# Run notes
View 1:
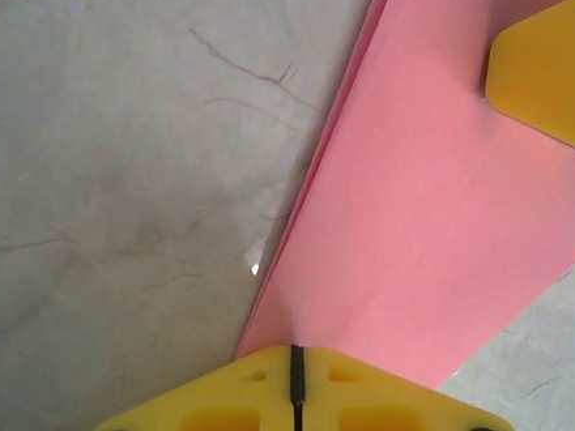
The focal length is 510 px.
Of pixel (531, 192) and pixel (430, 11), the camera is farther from pixel (531, 192).
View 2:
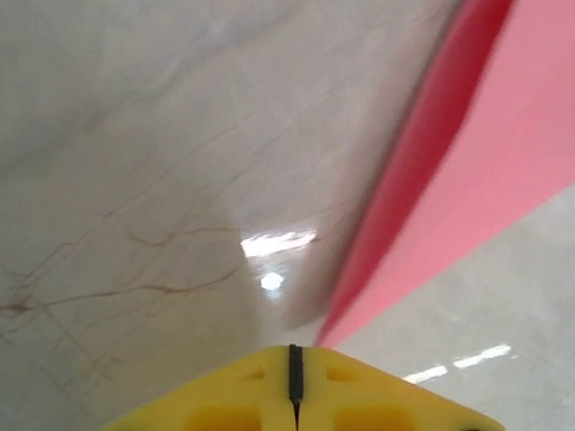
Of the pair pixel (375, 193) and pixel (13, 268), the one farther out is pixel (375, 193).
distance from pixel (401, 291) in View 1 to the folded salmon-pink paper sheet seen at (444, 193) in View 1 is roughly 2.3 centimetres
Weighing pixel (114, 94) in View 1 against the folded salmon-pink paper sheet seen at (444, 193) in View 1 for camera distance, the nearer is pixel (114, 94) in View 1.
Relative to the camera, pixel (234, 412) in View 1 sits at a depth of 7.2 centimetres.
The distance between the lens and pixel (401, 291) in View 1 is 10.9 centimetres.
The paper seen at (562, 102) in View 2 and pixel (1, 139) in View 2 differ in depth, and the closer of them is pixel (1, 139) in View 2.
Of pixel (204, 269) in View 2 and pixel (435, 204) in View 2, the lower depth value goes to pixel (204, 269) in View 2.
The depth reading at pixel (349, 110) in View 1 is 8.8 centimetres.
